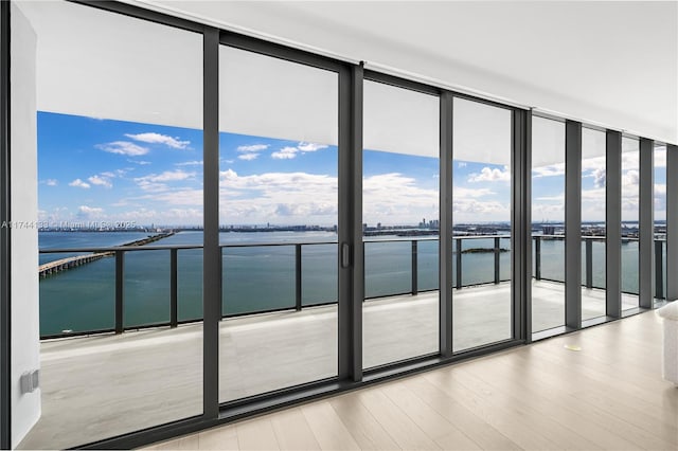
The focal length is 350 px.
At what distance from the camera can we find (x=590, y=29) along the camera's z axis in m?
2.53

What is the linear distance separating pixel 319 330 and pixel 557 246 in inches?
133

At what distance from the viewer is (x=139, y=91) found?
3141 millimetres

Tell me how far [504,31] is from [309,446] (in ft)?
10.2

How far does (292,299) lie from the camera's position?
486 cm

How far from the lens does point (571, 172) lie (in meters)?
4.21

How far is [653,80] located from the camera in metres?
3.47

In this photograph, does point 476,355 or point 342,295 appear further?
point 476,355

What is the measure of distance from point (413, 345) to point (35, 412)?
308 centimetres

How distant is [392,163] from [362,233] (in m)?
2.11

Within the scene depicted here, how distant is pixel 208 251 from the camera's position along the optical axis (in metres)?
2.27

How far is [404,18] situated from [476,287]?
16.1 ft

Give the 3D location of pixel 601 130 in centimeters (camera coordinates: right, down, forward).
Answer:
(351, -127, 464)

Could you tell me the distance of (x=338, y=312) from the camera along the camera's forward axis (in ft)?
9.17

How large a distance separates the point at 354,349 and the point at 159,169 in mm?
2181

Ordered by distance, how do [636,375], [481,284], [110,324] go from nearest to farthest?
[636,375], [110,324], [481,284]

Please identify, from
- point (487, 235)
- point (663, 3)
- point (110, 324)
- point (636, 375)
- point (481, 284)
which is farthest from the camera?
point (481, 284)

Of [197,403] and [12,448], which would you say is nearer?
[12,448]

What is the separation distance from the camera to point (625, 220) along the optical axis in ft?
15.9

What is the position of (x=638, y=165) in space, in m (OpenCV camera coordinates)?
(4.43, -0.89, 5.13)

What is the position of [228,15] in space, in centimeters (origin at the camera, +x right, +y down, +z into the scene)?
(-70, -133, 219)

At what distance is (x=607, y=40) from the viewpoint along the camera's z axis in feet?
8.79

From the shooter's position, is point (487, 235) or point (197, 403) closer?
point (197, 403)
